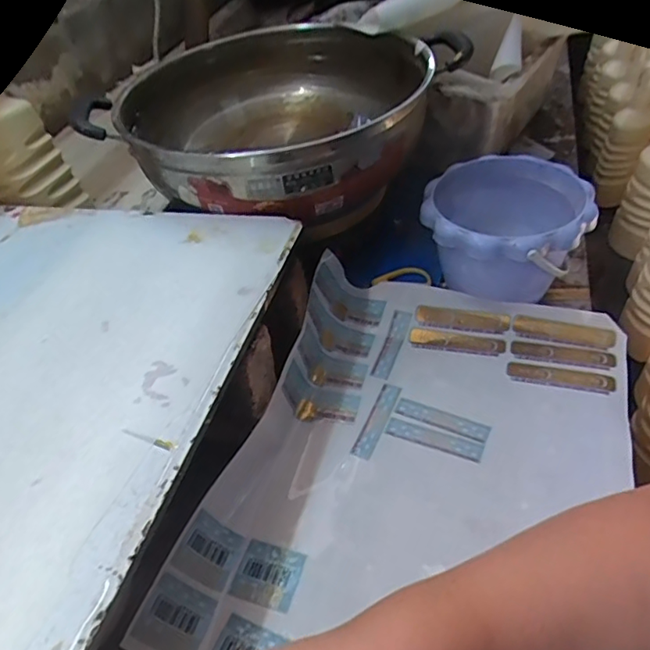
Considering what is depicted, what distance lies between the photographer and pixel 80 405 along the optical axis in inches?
15.07

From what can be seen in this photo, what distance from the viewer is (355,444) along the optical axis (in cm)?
48.5

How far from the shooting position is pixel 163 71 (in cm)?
60.6

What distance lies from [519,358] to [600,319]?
3.44 inches

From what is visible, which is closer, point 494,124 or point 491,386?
point 491,386

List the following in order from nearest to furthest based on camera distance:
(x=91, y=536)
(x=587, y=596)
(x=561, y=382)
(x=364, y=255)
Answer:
(x=587, y=596) → (x=91, y=536) → (x=561, y=382) → (x=364, y=255)

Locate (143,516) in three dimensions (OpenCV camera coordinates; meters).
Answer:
(-0.105, 0.111, 0.319)

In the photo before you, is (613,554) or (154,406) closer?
(613,554)

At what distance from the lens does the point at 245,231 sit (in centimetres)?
48.8

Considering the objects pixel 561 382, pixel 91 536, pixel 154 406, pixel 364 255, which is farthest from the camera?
pixel 364 255

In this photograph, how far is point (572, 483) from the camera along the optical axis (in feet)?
1.42

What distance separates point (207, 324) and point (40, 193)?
0.34m

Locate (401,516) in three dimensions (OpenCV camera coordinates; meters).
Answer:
(0.059, 0.148, 0.429)

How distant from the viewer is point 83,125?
1.762 feet

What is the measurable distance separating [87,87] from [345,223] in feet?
2.61

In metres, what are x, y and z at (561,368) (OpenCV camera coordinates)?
(0.220, 0.040, 0.514)

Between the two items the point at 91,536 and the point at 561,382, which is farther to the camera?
the point at 561,382

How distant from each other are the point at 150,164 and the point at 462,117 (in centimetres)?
37.2

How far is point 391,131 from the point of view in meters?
0.50

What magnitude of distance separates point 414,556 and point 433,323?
0.778 ft

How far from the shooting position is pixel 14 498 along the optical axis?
342 mm

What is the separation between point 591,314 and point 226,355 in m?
0.36

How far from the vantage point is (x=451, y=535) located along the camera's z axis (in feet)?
1.37
